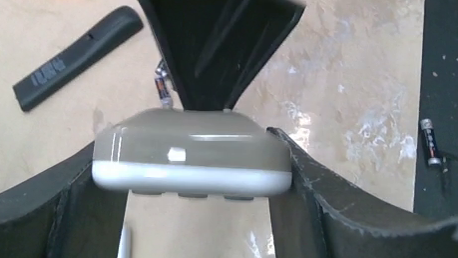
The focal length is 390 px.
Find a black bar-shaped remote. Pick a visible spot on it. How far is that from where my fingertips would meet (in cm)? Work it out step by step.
Where the fingertips would meet: pixel (199, 136), depth ≈ 14.8 cm
Black bar-shaped remote: pixel (122, 23), depth ≈ 49.1 cm
Ahead = object depth − fingertip depth = 49.1 − 14.8 = 34.3 cm
Right of the fingertips ≈ -11.6 cm
Down from the fingertips ≈ -8.6 cm
Straight-line distance = √(ahead² + right² + down²) = √(34.3² + (-11.6)² + (-8.6)²) = 37.2 cm
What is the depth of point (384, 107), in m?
0.359
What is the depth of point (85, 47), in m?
0.486
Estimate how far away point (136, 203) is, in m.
0.371
